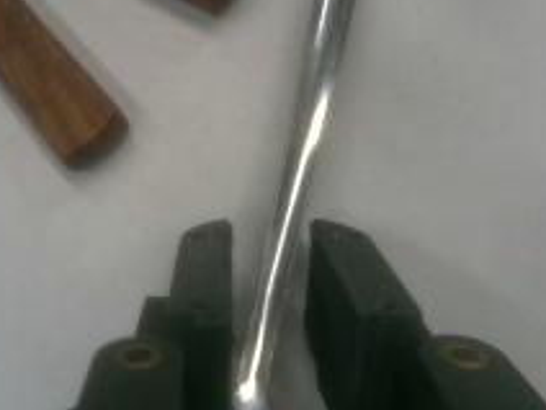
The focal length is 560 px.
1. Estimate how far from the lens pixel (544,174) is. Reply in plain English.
11.9 cm or so.
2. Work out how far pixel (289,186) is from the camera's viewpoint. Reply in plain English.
Approximately 11.2 cm.
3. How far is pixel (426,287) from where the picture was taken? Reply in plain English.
I'd estimate 11.3 cm.
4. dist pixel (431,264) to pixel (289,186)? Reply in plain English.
roughly 3.2 cm
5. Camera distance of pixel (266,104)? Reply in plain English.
12.3 cm or so.
